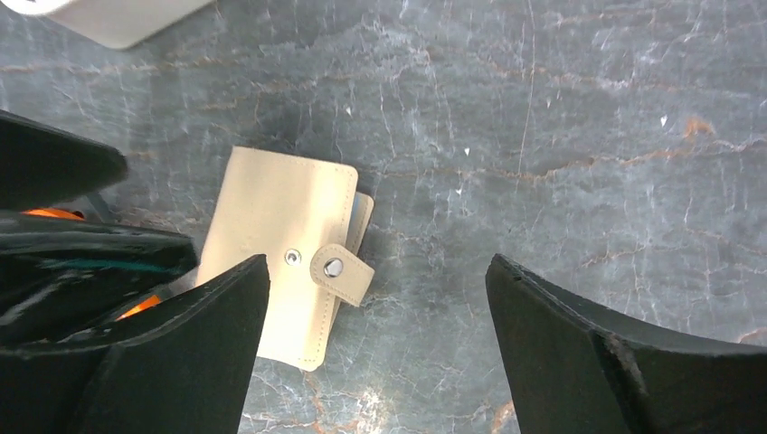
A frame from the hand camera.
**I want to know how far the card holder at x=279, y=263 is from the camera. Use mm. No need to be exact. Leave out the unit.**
201

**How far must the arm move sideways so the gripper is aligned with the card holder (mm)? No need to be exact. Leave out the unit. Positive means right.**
-51

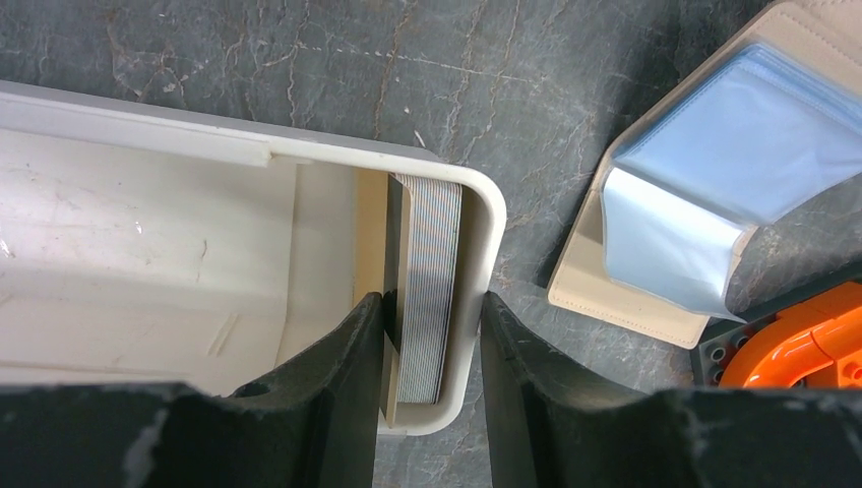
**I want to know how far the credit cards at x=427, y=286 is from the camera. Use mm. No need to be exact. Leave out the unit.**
127

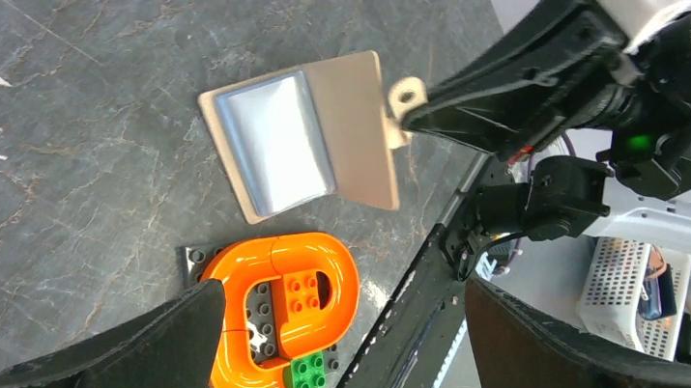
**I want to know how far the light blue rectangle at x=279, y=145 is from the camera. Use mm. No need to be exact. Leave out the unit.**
325

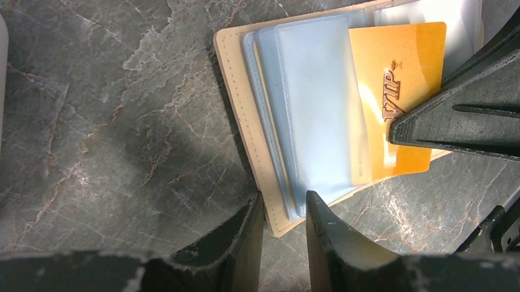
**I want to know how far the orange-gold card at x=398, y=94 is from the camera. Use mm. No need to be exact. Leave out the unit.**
160

